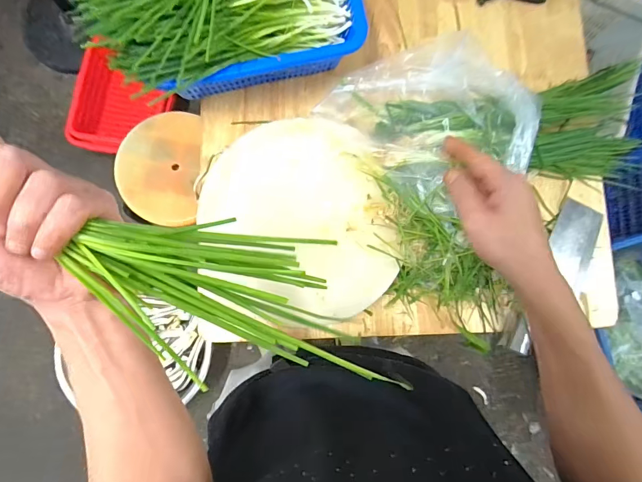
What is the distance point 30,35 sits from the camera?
1427 millimetres

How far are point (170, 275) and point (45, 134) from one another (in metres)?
1.41

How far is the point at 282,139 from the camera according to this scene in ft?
2.06

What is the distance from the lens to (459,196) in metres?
0.35

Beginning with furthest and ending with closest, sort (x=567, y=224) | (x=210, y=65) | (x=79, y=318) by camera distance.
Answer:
(x=567, y=224), (x=210, y=65), (x=79, y=318)

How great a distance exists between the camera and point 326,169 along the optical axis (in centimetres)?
63.7

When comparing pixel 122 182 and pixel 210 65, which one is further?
pixel 122 182

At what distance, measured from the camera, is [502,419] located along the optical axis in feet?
4.33

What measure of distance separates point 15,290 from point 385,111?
0.62 meters

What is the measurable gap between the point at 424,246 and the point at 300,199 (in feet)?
0.74

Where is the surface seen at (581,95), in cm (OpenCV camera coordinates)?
(50.1, -28.0, 71.2)

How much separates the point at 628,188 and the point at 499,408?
982 mm

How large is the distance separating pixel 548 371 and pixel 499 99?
0.48m

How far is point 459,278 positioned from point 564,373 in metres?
0.34

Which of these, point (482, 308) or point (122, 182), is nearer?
point (482, 308)

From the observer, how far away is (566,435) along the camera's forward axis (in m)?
0.32

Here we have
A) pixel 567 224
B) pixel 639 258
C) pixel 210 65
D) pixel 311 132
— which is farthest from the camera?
pixel 639 258

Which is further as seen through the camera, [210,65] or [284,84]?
[284,84]

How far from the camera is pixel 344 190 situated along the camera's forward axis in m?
0.65

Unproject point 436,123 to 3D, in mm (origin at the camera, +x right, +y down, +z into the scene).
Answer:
(212, -217, 681)

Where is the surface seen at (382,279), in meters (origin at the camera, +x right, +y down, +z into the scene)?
(0.105, 0.066, 0.637)

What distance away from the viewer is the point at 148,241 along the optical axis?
0.25 m

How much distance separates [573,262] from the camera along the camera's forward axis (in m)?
0.71
